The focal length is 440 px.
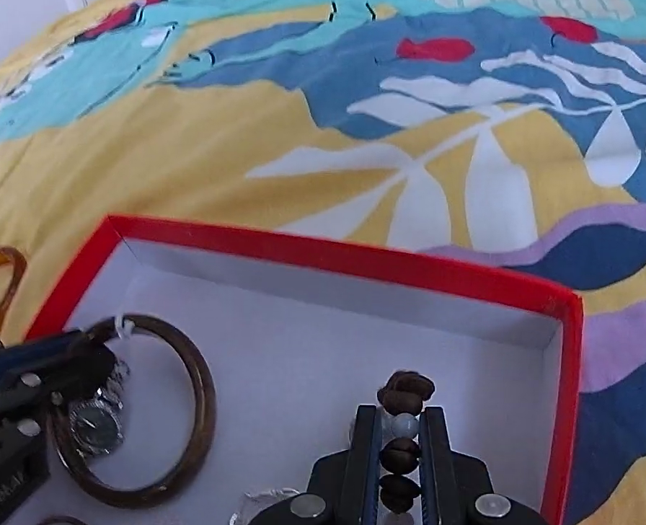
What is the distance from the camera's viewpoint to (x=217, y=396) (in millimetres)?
165

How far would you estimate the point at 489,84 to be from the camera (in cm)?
26.3

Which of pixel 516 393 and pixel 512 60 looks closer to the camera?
pixel 516 393

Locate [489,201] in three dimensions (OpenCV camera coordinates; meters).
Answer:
(0.076, -0.029, 0.195)

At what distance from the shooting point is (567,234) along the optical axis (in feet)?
0.574

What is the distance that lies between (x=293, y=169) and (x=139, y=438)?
0.150m

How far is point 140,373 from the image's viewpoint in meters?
0.178

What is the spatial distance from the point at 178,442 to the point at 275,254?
0.081 meters

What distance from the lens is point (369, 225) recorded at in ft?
0.661

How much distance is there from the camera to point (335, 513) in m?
0.074

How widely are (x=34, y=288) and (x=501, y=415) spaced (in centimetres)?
25.7

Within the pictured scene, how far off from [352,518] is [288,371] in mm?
95

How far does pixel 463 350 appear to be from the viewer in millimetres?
154

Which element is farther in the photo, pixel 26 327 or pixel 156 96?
pixel 156 96

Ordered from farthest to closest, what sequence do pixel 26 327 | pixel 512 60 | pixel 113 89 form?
pixel 113 89 > pixel 512 60 > pixel 26 327

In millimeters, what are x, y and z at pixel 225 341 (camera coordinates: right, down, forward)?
(-41, 32, 179)

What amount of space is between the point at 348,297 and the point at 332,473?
0.286 ft

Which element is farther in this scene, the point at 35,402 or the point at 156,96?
the point at 156,96

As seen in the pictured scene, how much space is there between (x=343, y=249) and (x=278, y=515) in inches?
3.80

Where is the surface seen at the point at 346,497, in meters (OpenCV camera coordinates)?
(0.003, 0.045, 0.078)

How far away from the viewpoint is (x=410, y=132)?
233 mm

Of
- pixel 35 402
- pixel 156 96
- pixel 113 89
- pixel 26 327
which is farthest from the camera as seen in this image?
pixel 113 89

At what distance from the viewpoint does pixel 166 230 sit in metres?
0.184
